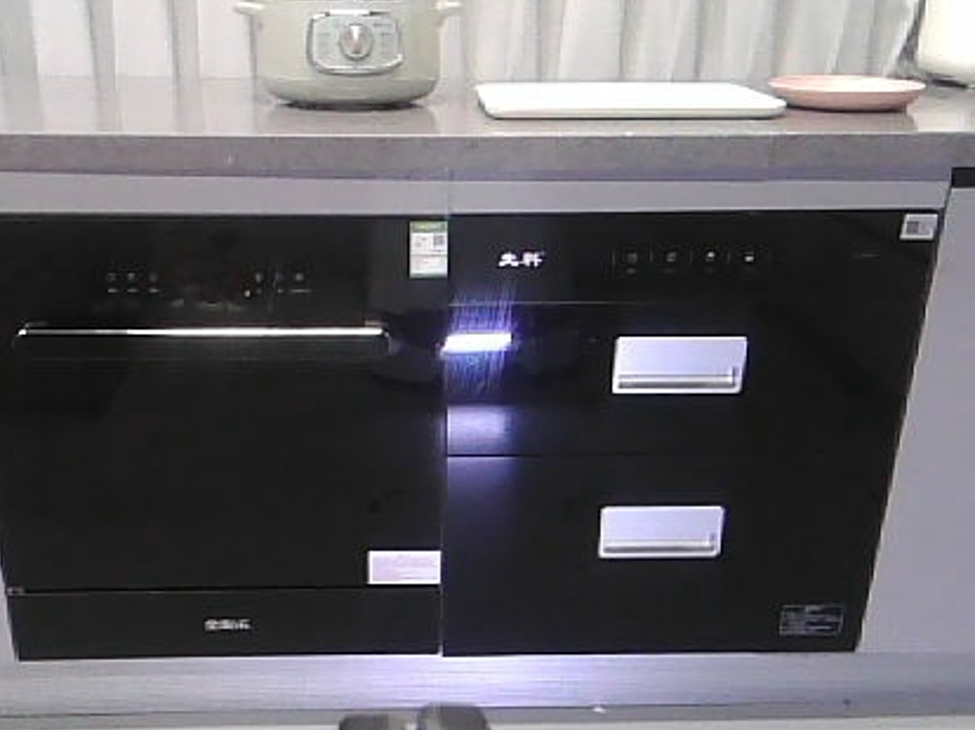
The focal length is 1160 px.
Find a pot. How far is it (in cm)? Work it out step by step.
Position in the image: (330, 48)
Edge pixels: (257, 49), (436, 49)
Apparent size = 436 - 257 = 179 px
Actual size ≈ 23.1 cm
Depth = focal length * actual size / apparent size = 1160 * 23.1 / 179 = 149.7 cm
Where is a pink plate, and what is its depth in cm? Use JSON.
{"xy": [818, 90], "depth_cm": 151.8}
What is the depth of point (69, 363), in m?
1.427
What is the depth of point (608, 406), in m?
1.481
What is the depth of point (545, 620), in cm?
161.8
